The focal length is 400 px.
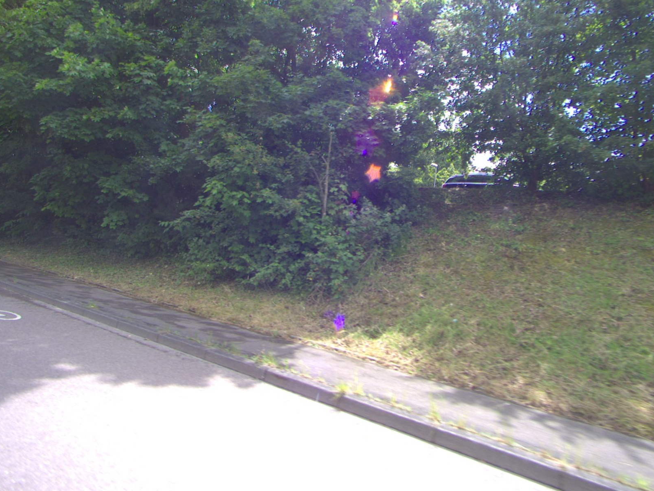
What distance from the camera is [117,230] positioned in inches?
477

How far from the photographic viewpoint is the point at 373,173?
1156 centimetres

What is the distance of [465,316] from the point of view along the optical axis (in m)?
6.74

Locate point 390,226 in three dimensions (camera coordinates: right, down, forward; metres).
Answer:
(1.50, -0.44, 9.53)

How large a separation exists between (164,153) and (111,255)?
3847mm

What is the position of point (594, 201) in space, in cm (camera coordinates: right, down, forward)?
(696, -110, 1027)

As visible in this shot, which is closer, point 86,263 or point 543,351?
point 543,351

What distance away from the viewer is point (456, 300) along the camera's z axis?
7.34 meters

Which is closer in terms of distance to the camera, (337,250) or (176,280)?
(337,250)

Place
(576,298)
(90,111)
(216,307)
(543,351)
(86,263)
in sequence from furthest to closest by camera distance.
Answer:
(86,263) → (90,111) → (216,307) → (576,298) → (543,351)

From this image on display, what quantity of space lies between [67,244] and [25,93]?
560cm

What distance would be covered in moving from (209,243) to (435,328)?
6827 millimetres

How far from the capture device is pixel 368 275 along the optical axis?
28.7 ft

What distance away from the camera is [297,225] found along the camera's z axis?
853 cm

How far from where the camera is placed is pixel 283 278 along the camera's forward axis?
28.6 ft

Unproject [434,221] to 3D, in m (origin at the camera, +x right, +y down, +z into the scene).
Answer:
(2.90, -0.63, 10.80)

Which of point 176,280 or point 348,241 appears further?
point 176,280

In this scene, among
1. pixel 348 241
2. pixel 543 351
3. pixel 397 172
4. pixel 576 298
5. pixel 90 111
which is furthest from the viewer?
pixel 90 111

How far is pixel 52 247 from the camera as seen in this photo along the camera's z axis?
14.2m

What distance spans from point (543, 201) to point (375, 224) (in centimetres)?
522

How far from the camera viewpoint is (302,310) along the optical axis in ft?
25.9

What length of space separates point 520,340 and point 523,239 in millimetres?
3951

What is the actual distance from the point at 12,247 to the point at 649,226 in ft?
63.2
